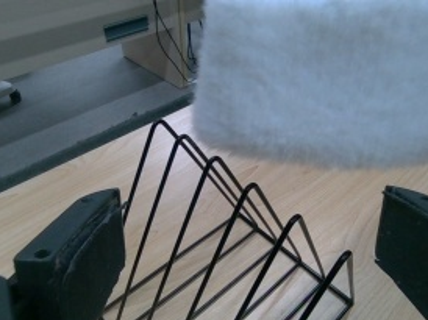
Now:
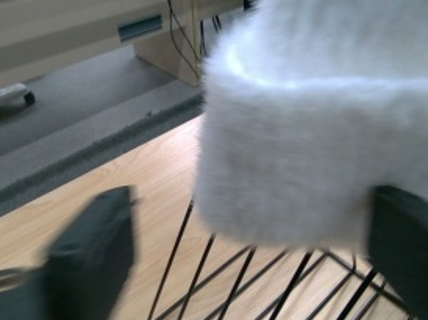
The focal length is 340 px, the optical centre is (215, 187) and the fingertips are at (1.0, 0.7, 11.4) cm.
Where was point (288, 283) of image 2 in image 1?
[238, 274]
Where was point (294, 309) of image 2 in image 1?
[239, 298]
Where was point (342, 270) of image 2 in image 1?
[291, 262]
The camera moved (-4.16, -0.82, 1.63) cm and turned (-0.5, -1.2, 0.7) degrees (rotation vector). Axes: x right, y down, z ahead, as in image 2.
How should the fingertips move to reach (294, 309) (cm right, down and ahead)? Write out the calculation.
Match in image 1: (239, 298)
Lens distortion: small
With the camera's turn undone = (239, 298) rotated by (0.5, 1.2, -0.7) degrees = (247, 295)
Parallax in x = 247 − 294 = -47 px
Pixels from centre = 247 − 215 = 32 px
Depth = (focal length × move right − pixels from centre × move ahead) ÷ parallax = (340 × (-4.16) − 32 × 1.63) ÷ (-47) = (-1414.4 − 52.16) ÷ (-47) = -1466.56 ÷ (-47) = 31.2 cm
Right of the camera = (x − centre x) × depth ÷ focal length = (294 − 215) × 31.2 ÷ 340 = 7.2 cm
Down from the camera = (y − centre y) × depth ÷ focal length = (309 − 187) × 31.2 ÷ 340 = 11.2 cm
Offset = (right, down, depth) − fingertips = (7.2, 11.2, 31.2) − (1.0, 0.7, 11.4) = (6.2, 10.5, 19.8) cm
Between the fingers? no
